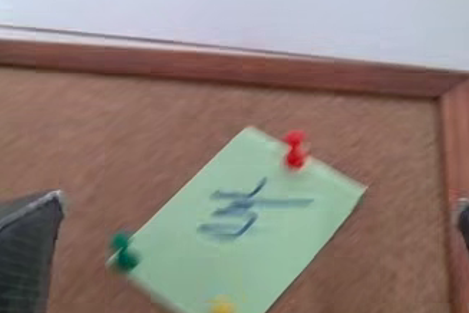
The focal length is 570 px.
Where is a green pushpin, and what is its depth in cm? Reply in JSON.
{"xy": [125, 259], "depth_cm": 18.7}
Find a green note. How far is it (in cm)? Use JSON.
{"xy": [248, 223], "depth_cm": 19.5}
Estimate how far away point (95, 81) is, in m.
0.252
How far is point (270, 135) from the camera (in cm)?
22.1
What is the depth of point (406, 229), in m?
0.188
